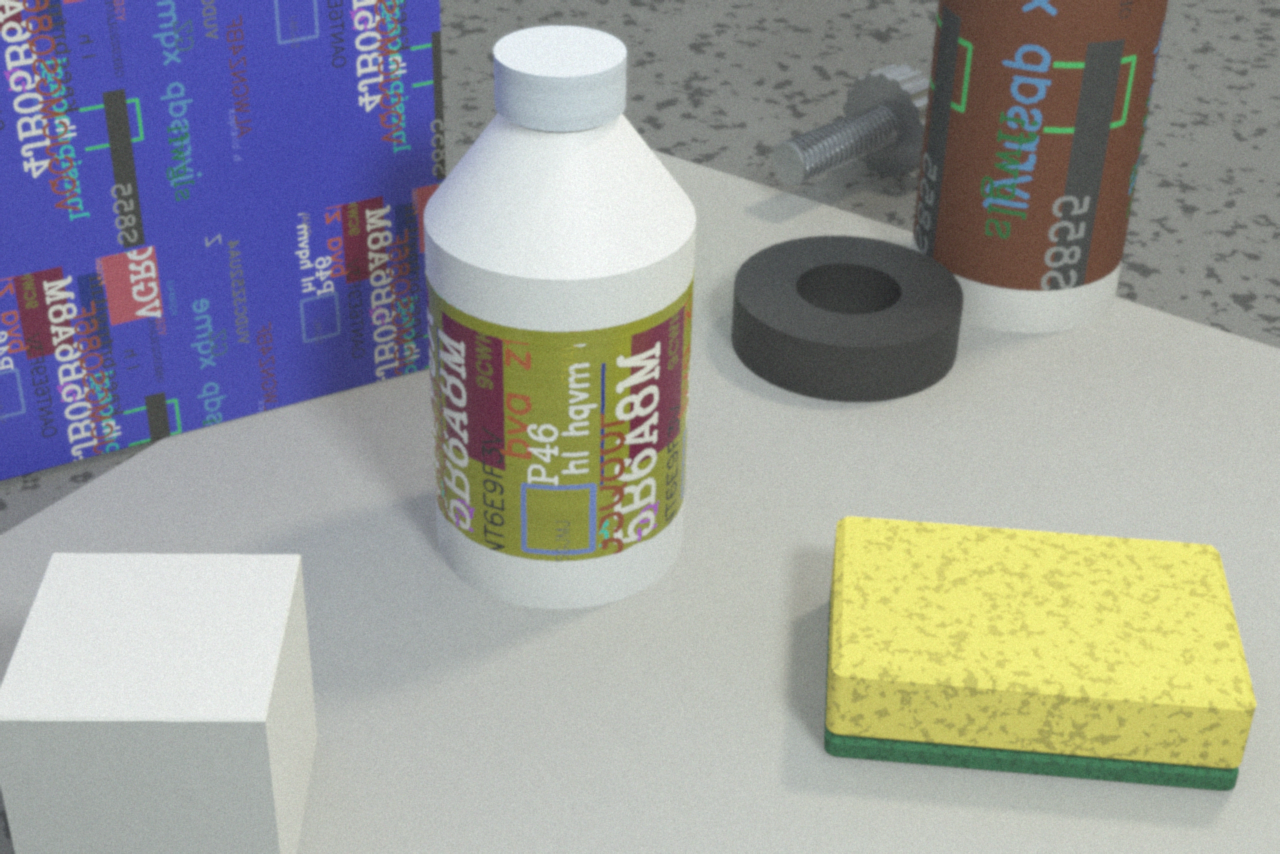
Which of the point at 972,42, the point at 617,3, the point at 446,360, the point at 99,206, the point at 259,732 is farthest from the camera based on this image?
the point at 617,3

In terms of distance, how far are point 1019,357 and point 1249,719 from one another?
191mm

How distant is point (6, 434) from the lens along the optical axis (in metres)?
0.52

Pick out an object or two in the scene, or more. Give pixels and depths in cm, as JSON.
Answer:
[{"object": "bolt", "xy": [864, 130], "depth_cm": 67.2}]

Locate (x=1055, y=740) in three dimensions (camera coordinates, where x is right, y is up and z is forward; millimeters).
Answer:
(92, -70, 430)

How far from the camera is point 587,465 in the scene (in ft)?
1.51

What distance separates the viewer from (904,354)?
0.56 meters

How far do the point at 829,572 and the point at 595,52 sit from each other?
0.489ft

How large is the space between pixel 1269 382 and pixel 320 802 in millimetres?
318

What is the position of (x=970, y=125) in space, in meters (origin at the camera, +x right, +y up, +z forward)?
(0.098, 0.090, 0.577)

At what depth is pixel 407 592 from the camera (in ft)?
1.60

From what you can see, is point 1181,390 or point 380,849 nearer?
point 380,849

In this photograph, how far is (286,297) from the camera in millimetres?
540

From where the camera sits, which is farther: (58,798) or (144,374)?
(144,374)

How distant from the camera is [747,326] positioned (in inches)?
22.67

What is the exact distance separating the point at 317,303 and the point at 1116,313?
0.25 metres

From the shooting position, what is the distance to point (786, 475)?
535mm

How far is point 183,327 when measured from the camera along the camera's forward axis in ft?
1.74
